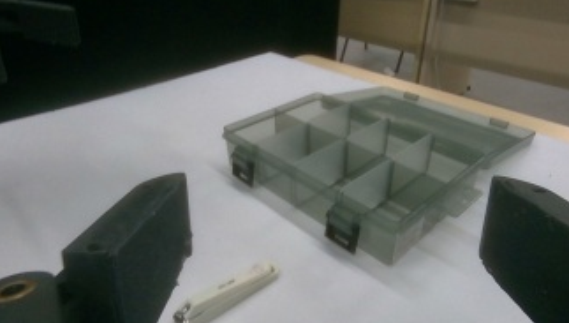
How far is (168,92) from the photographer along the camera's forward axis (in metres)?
0.552

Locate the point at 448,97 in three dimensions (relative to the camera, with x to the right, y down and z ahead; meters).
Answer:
(0.247, -0.095, 0.567)

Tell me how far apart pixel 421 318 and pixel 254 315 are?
10.2 cm

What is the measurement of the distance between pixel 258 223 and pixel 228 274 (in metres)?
0.056

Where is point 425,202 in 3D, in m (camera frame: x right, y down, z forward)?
(0.097, 0.028, 0.257)

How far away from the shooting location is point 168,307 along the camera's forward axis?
0.789ft

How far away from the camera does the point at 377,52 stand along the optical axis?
116.96 inches

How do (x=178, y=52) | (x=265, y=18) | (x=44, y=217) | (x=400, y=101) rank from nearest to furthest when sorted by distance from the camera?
(x=44, y=217)
(x=400, y=101)
(x=178, y=52)
(x=265, y=18)

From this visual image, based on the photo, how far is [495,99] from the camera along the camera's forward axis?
2.056 meters

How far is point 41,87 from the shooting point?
0.899 metres

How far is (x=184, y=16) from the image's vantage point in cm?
108.2

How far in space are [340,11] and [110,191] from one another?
1.958 m

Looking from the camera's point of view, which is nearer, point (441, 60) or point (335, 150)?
point (335, 150)

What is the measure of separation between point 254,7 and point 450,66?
3.732 ft

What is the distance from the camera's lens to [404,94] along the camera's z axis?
50.5 centimetres

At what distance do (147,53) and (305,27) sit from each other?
0.627 metres

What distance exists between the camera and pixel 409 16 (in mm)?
1759

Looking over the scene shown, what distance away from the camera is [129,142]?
43.3cm

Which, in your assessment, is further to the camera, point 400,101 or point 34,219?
point 400,101

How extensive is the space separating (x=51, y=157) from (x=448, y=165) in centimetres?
39.5

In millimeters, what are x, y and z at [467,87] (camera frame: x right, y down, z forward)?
(1082, -436, 2214)

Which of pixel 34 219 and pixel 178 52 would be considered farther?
pixel 178 52

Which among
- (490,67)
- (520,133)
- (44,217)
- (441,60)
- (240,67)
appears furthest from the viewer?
(441,60)
